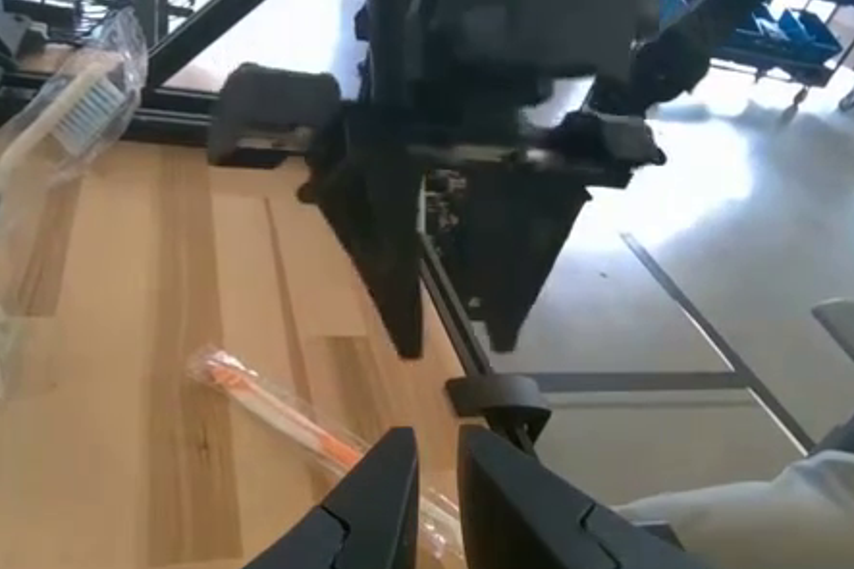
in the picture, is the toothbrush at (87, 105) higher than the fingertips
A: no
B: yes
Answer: B
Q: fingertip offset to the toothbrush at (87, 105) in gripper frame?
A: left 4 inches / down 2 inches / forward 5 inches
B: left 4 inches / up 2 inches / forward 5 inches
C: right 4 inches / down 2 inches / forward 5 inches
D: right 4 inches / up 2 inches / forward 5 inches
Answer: B
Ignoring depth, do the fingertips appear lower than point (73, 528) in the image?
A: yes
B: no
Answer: B
